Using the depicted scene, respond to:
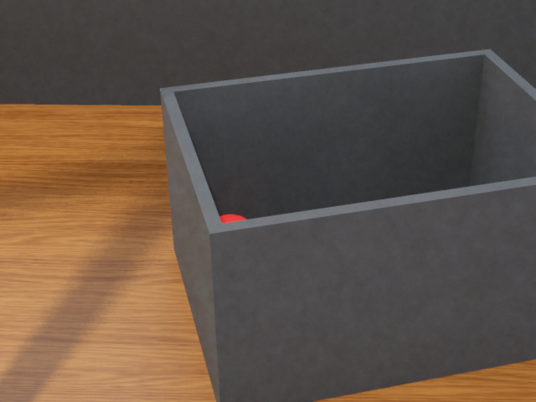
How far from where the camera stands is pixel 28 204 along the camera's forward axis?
4.136 ft

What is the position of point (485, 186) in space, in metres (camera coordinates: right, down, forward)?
(0.200, -0.013, 0.859)

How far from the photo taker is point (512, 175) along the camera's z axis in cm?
108.6

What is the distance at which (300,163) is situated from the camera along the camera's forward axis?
3.706 ft

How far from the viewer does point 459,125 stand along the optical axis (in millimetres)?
1156

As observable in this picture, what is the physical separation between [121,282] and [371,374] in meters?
0.337

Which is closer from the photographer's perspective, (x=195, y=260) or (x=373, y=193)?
(x=195, y=260)

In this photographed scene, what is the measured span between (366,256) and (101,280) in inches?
15.31

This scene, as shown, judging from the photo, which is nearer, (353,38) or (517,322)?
(517,322)

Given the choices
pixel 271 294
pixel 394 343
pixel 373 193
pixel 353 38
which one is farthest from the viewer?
pixel 353 38

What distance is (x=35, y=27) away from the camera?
1605 mm

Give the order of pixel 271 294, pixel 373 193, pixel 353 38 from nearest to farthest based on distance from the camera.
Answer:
pixel 271 294, pixel 373 193, pixel 353 38

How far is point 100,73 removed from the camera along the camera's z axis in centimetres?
164.4

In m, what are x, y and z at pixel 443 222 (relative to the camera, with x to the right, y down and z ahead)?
(0.161, 0.020, 0.857)

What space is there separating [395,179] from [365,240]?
0.343 meters

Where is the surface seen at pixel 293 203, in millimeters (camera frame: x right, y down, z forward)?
(32, 3, 1157)

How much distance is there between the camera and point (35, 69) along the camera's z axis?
1.647 metres

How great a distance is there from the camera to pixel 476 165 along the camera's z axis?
3.874 ft

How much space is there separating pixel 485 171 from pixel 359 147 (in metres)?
0.161

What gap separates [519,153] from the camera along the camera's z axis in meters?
1.060

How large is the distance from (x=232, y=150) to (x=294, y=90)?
3.97 inches

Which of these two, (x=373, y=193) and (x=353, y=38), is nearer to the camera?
(x=373, y=193)

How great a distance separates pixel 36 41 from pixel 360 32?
0.558m
